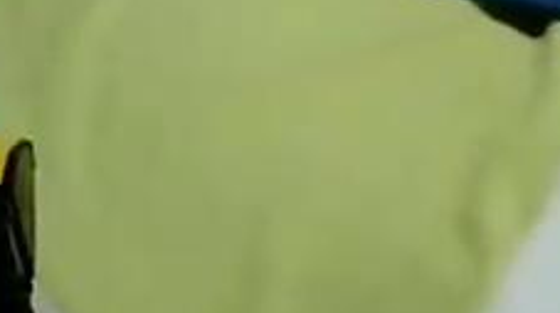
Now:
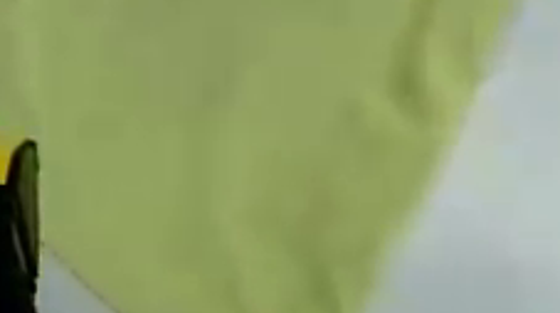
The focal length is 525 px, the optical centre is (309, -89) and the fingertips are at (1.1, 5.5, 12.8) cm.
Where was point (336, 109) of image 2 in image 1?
[391, 229]
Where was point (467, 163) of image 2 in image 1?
[516, 300]
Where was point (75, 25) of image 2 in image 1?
[122, 97]
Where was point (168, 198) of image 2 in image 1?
[210, 302]
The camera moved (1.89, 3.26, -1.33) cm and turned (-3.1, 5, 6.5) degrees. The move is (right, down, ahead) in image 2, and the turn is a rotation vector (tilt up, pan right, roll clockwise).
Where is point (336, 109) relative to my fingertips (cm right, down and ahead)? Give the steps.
Match in image 1: (391, 229)
Lens distortion: too large to triangulate
Estimated depth ≈ 18.7 cm
Right of the camera ≈ 1.0 cm
Down from the camera ≈ 7.5 cm
Offset = (right, down, depth) − fingertips = (1.0, 7.5, 18.7) − (1.1, 5.5, 12.8) = (-0.1, 2.0, 5.9) cm
Is that point where the fingertips would close? no
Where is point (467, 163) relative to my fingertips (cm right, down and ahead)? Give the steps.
Match in image 1: (516, 300)
Lens distortion: too large to triangulate
Estimated depth ≈ 16.1 cm
Right of the camera ≈ 5.5 cm
Down from the camera ≈ 8.8 cm
Offset = (right, down, depth) − fingertips = (5.5, 8.8, 16.1) − (1.1, 5.5, 12.8) = (4.4, 3.3, 3.3) cm
Is that point where the fingertips would close? no
